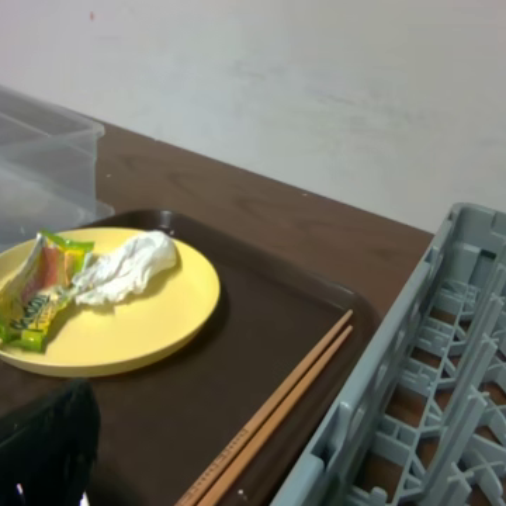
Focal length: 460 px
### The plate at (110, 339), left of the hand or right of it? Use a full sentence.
The plate at (110, 339) is positioned to the gripper's left.

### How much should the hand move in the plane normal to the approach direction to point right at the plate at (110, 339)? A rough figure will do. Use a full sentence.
To line the gripper up with the plate at (110, 339) in its own frame, it should move 15 cm left and 13 cm down.

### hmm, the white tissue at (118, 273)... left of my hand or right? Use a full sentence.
Relative to the gripper, the white tissue at (118, 273) is on the left.

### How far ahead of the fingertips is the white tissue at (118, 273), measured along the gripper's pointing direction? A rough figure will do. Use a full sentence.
Depth-wise, along the approach, the white tissue at (118, 273) lies in front of the fingers by 26 cm.

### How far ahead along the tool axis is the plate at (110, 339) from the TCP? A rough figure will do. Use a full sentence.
To be level with the plate at (110, 339), the gripper must still advance 20 cm.

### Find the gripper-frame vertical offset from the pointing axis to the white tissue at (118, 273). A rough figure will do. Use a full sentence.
The up/down offset of the white tissue at (118, 273) from the tool axis, in the gripper frame, is 10 cm down.

